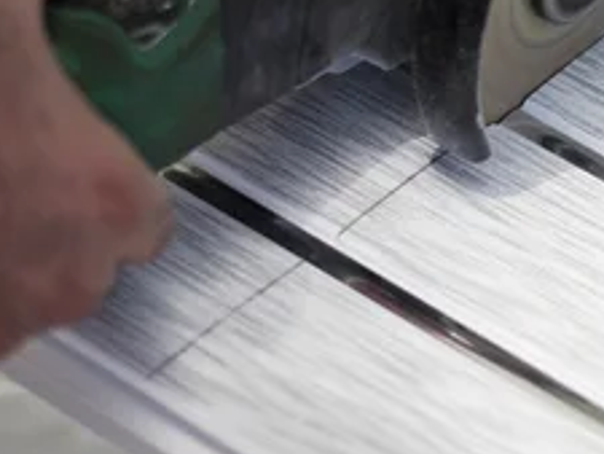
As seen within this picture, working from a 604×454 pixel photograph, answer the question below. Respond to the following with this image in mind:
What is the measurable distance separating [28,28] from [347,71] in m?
0.24

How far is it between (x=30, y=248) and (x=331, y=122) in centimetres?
24

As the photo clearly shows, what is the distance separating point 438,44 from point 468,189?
10 cm

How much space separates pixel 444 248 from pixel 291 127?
9cm

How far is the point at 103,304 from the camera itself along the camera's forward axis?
603mm

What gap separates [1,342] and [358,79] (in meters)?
0.26

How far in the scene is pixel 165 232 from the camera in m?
0.53

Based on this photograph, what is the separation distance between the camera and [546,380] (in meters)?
0.59

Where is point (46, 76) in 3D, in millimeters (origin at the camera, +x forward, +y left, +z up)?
(464, 81, 48)

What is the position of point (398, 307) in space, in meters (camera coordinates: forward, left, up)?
(0.61, -0.04, -0.03)

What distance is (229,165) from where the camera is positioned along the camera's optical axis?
0.65 metres

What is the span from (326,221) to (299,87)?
0.06m

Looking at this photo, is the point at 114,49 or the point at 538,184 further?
the point at 538,184

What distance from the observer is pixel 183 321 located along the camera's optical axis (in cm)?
60

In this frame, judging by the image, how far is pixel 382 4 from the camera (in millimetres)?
591

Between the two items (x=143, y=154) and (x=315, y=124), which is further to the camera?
(x=315, y=124)

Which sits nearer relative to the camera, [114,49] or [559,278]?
[114,49]

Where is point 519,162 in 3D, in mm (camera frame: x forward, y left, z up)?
(662, -101, 30)

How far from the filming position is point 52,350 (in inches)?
23.5

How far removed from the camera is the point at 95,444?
697 mm

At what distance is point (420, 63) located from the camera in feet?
1.93
